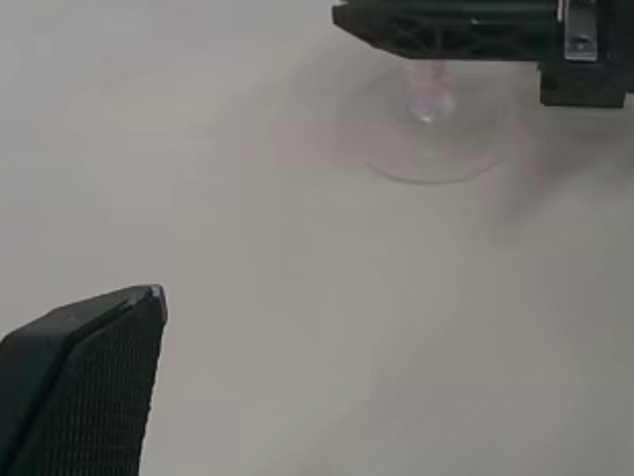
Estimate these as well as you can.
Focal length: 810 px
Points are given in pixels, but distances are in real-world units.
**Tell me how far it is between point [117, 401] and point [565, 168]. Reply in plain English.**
Estimated: 9.5 inches.

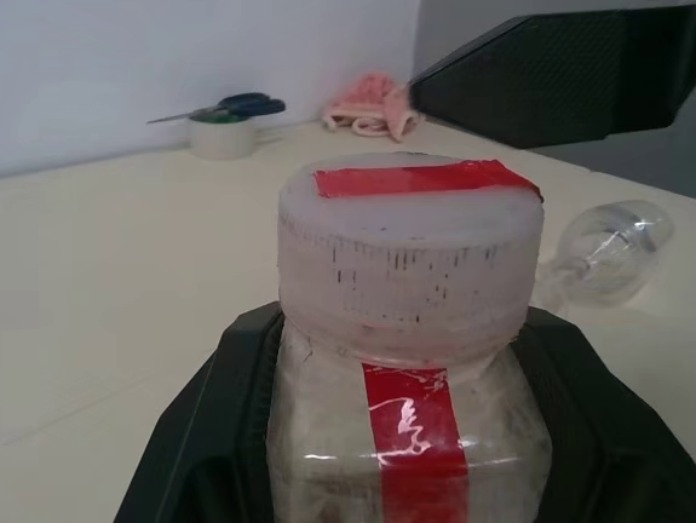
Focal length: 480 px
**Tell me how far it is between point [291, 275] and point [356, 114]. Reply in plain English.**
Estimated: 28.2 inches.

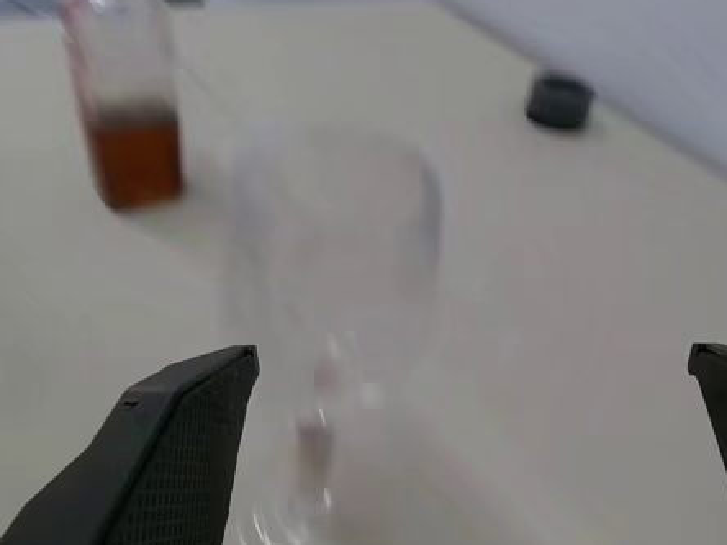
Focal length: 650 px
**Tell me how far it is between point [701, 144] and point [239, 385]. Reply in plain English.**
Estimated: 25.8 inches.

